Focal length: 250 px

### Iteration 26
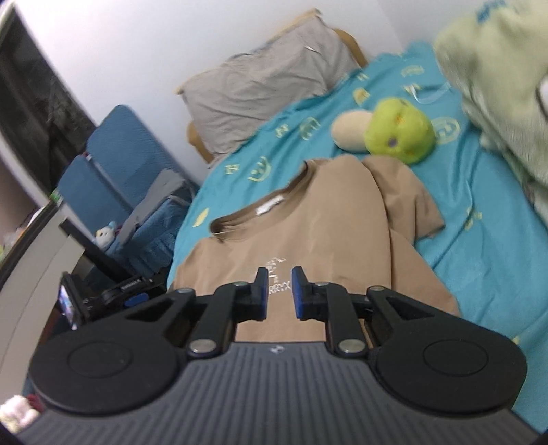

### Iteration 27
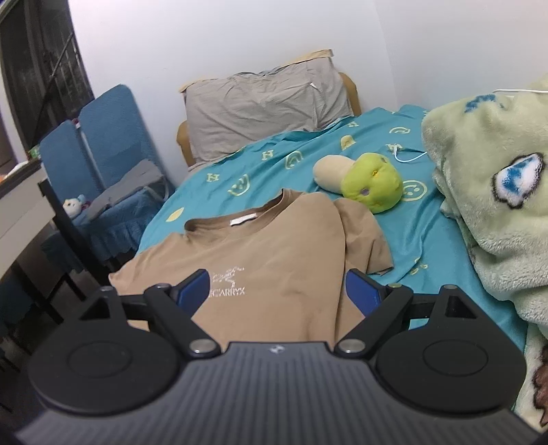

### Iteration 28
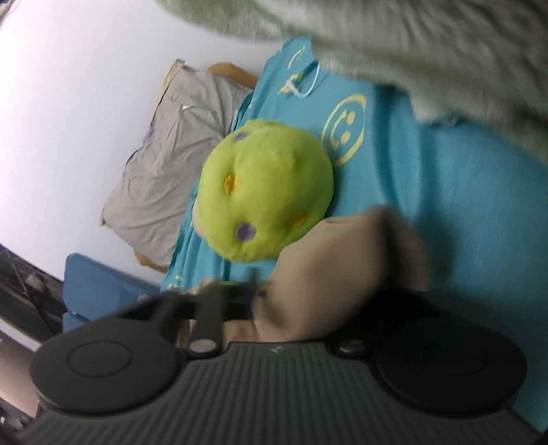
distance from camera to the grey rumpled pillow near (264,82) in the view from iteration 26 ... 815 mm
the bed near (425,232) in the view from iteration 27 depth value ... 351 mm
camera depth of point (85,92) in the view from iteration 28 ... 747 mm
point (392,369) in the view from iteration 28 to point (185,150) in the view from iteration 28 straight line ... 762 mm
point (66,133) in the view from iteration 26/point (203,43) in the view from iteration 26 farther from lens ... point (66,133) in the view from iteration 26
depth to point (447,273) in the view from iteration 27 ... 281 mm
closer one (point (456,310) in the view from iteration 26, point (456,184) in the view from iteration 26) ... point (456,310) in the view from iteration 26
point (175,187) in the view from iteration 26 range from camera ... 980 mm
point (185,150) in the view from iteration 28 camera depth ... 707 mm
